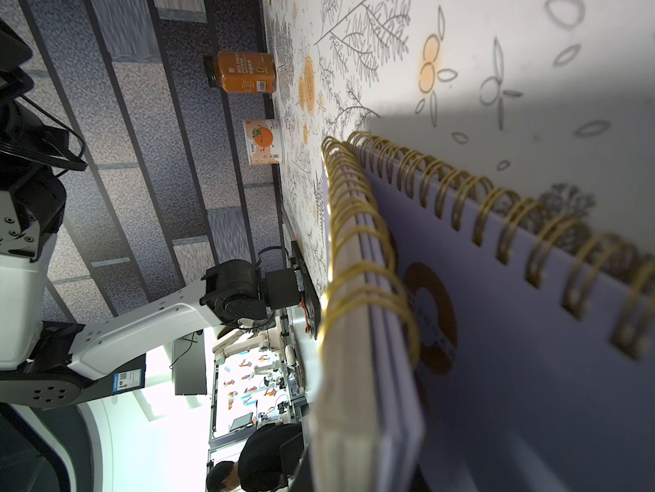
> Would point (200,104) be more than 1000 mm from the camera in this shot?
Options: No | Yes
No
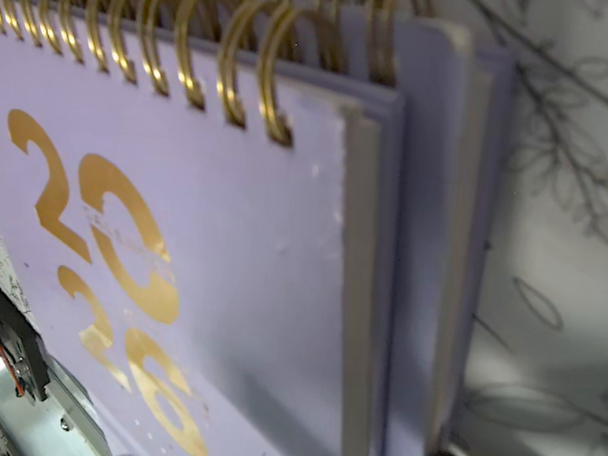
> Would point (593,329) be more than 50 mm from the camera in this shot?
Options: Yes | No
Yes
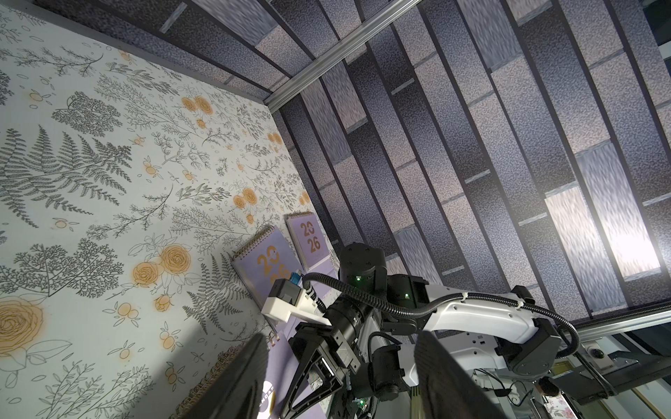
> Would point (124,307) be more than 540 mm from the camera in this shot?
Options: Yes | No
No
